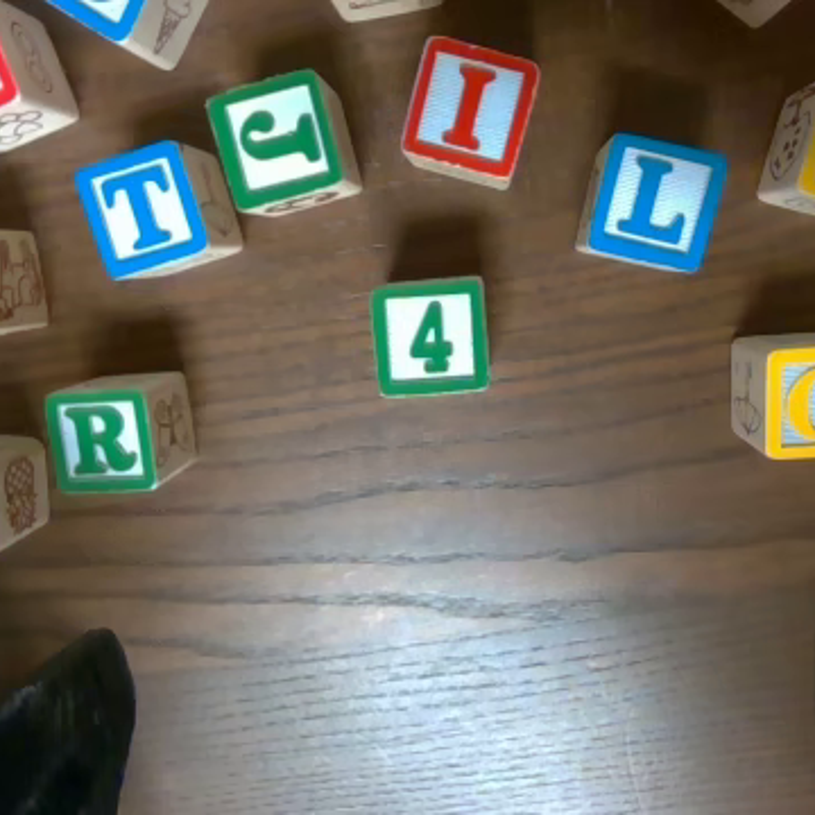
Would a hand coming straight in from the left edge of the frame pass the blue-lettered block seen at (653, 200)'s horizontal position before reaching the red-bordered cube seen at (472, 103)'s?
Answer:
No
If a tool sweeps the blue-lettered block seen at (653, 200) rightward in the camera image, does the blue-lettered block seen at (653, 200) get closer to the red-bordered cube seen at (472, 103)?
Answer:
No
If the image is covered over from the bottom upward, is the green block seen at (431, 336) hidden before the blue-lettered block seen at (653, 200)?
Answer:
Yes
